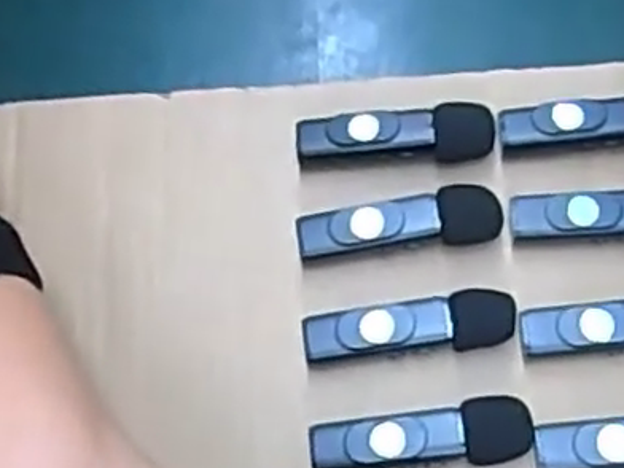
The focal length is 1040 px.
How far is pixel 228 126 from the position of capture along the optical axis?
0.36 metres

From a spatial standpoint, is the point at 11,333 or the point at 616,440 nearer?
the point at 11,333

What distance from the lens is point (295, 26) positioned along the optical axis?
1.220 feet

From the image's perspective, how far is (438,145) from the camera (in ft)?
1.12

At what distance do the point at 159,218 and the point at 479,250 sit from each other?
107 millimetres

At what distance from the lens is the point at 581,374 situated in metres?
0.32

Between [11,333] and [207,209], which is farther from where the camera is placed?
[207,209]

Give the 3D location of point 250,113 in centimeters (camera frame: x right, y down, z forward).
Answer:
(-2.1, -4.1, 35.6)

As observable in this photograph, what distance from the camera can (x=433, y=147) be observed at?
1.116 feet

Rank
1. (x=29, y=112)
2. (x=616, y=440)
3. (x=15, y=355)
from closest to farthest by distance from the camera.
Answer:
(x=15, y=355) → (x=616, y=440) → (x=29, y=112)

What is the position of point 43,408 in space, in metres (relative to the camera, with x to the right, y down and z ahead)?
(-0.064, 0.042, 0.254)

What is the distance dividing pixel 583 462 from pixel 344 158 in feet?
0.40

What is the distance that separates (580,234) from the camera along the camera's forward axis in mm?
324

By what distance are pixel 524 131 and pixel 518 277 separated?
48 millimetres

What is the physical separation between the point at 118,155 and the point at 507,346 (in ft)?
0.48

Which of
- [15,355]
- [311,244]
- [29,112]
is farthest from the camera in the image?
[29,112]

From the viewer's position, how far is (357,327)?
31.6cm

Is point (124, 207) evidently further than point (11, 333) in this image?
Yes

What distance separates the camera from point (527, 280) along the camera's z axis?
340 mm

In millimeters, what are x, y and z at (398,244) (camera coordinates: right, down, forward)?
(28, 3, 330)

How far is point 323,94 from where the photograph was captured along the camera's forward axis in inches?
14.03

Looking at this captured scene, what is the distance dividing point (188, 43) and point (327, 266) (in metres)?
0.10

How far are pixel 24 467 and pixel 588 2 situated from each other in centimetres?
24.3
